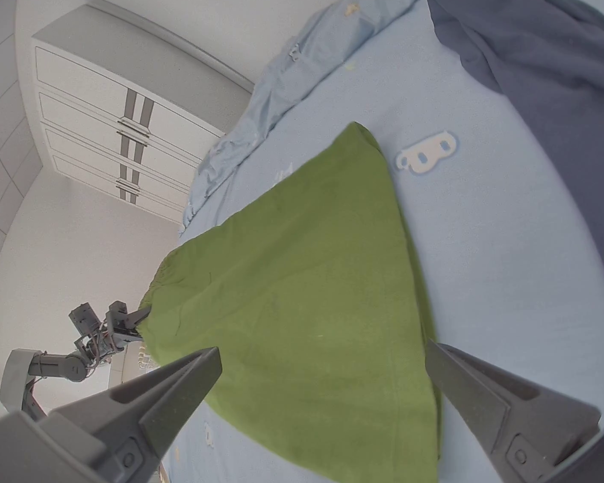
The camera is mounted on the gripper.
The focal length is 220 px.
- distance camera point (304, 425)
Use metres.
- 0.125 metres
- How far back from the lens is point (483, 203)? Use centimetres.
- 10.4 centimetres
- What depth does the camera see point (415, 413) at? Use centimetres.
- 8.7 centimetres
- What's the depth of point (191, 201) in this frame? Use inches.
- 38.8 inches
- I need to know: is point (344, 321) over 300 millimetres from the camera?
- no
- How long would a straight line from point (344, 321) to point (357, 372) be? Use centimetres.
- 3.4 centimetres
